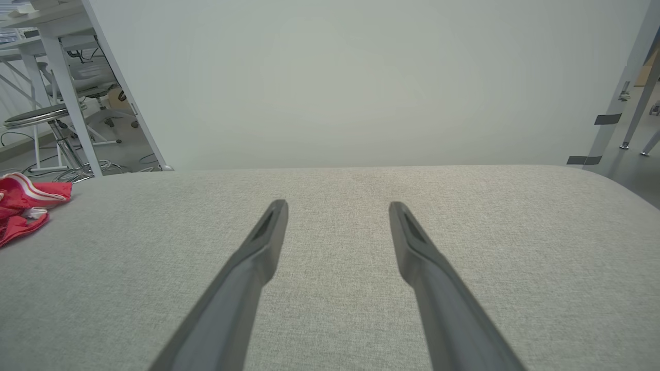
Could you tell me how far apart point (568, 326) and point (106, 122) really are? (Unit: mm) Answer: 3190
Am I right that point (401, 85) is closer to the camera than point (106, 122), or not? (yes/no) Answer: yes
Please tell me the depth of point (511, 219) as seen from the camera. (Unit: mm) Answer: 290
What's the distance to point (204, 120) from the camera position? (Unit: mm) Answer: 722
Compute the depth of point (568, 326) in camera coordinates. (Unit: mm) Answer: 184
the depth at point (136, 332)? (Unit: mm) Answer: 214
